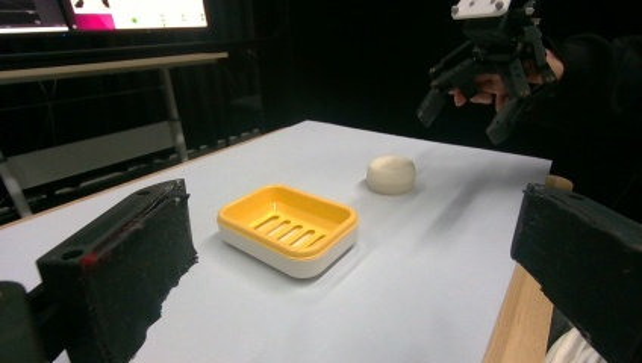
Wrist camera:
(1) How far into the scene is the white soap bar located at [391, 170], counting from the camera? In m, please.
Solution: The depth is 0.432 metres.
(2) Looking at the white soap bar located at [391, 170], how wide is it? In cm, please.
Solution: 6.2 centimetres, roughly.
